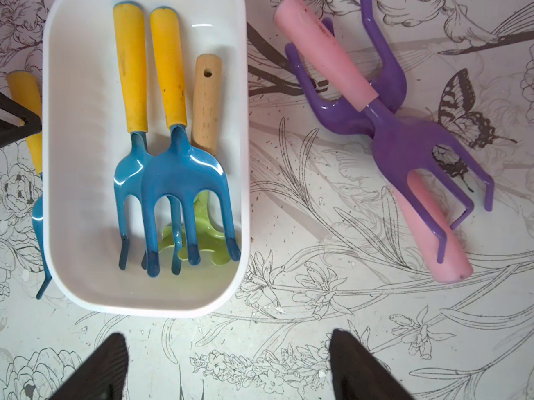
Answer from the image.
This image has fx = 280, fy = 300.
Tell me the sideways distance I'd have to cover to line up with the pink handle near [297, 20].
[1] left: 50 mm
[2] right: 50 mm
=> [2] right: 50 mm
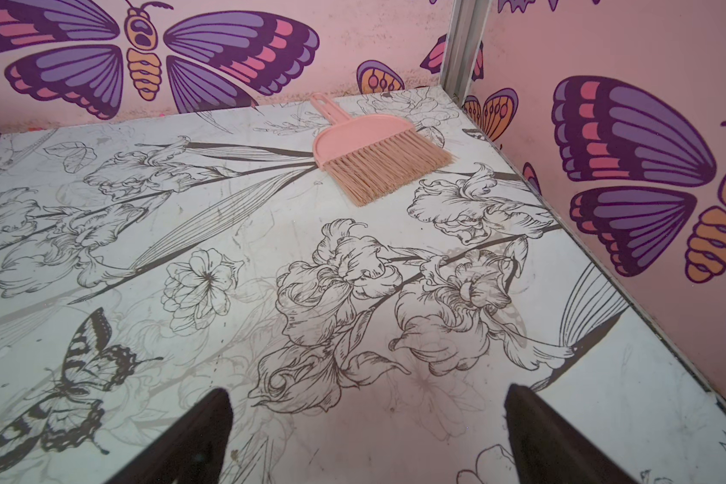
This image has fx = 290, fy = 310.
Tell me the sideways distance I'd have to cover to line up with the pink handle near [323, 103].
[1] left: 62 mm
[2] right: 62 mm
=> [1] left: 62 mm
